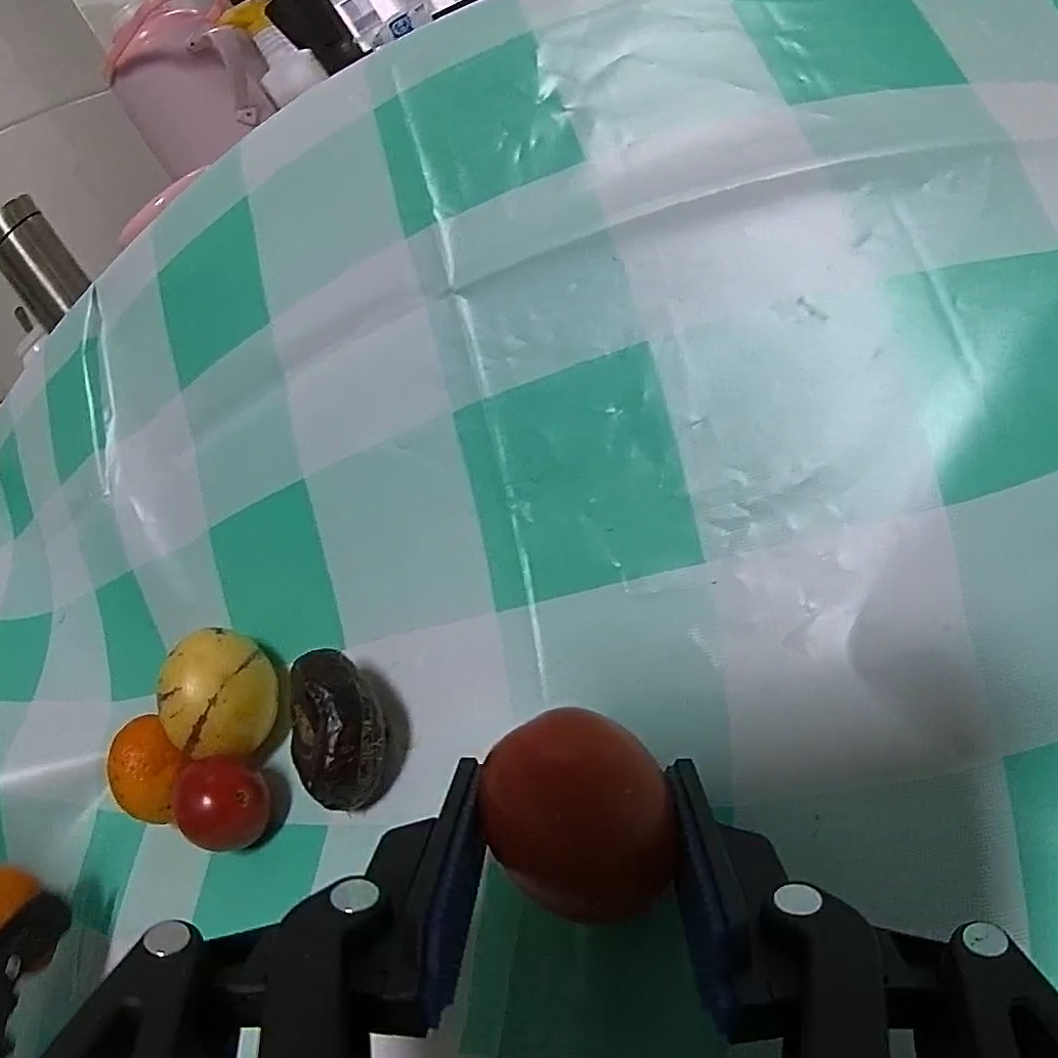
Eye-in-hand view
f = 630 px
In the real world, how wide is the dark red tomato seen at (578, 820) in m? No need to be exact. About 0.03 m across.
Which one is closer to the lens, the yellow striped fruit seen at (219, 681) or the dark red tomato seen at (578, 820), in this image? That's the dark red tomato.
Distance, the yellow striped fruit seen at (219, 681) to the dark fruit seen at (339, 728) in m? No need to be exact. Straight line: 0.06 m.
